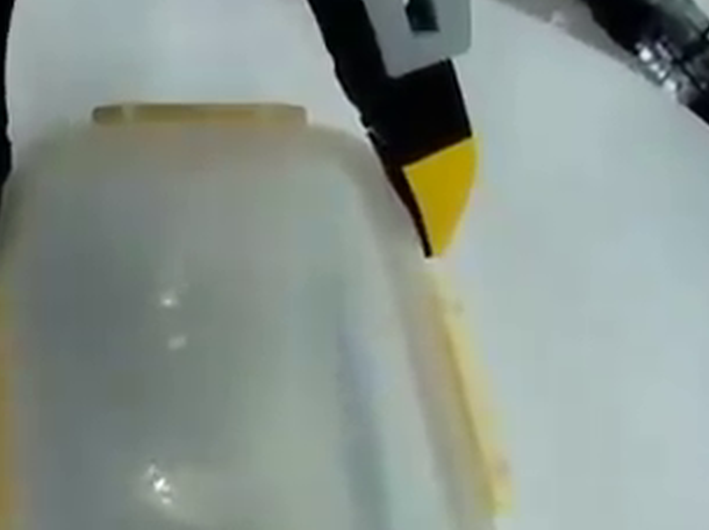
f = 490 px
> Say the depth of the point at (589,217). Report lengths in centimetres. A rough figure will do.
32
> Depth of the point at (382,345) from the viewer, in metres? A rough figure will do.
0.16
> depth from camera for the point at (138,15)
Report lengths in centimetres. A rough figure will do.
28
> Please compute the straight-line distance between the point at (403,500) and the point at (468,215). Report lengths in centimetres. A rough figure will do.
17
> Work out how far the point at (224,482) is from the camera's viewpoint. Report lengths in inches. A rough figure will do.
5
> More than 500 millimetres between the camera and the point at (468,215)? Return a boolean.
false
